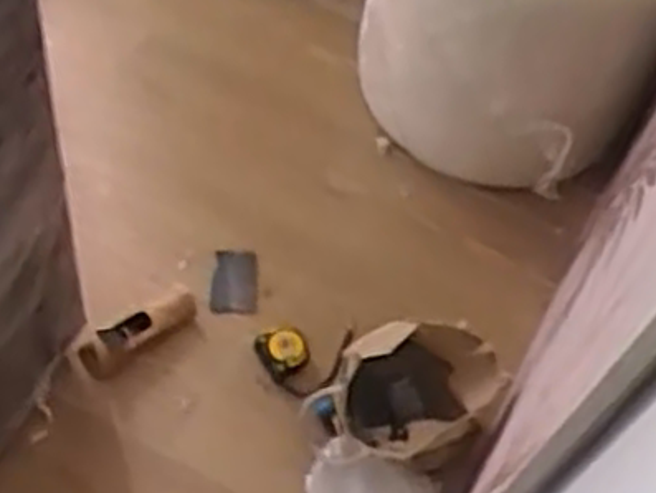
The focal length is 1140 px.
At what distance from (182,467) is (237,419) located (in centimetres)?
9.8

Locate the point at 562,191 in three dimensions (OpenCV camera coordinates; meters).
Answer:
(0.332, -0.077, 1.654)

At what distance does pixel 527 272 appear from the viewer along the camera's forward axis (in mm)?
1786

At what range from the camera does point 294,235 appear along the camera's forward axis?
1725mm

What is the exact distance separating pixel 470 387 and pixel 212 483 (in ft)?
1.195

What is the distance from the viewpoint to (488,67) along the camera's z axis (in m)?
1.497

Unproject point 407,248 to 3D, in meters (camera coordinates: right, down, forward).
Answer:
(0.123, 0.005, 1.798)

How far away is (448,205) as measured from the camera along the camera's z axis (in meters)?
1.799

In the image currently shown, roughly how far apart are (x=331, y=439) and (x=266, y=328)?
19.4 centimetres

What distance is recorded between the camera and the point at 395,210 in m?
1.816

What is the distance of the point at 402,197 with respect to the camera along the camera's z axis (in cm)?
181.1

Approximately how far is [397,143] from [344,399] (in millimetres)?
475

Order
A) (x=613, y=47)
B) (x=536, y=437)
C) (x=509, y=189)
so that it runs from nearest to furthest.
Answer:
(x=536, y=437) → (x=613, y=47) → (x=509, y=189)

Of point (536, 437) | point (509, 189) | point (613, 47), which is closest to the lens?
point (536, 437)

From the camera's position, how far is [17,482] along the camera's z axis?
1452mm

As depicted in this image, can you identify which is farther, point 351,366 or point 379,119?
point 379,119

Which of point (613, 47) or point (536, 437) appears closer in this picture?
point (536, 437)

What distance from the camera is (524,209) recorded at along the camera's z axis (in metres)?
1.720

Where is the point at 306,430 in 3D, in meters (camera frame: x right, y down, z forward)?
(-0.029, 0.249, 1.532)

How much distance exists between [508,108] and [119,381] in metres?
0.640

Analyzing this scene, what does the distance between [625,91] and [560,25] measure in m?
0.176

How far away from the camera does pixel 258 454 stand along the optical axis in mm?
1519

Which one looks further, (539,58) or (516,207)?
(516,207)
